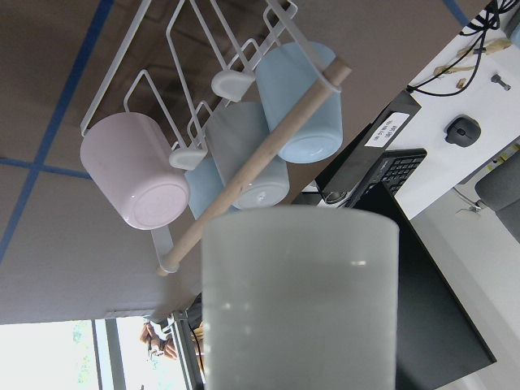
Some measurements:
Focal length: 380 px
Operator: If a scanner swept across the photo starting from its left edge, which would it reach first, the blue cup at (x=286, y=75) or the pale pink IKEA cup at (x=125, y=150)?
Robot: the pale pink IKEA cup
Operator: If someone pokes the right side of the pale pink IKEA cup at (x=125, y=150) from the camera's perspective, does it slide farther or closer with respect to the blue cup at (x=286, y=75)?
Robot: farther
